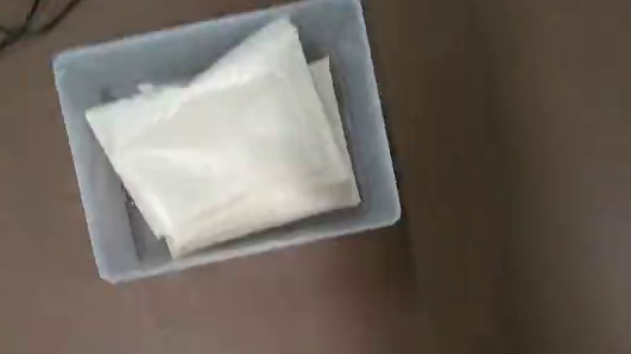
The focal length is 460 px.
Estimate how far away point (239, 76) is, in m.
0.489
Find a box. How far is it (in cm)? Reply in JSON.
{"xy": [98, 74], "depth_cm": 54.6}
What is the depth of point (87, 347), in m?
0.586
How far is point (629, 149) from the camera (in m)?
0.569
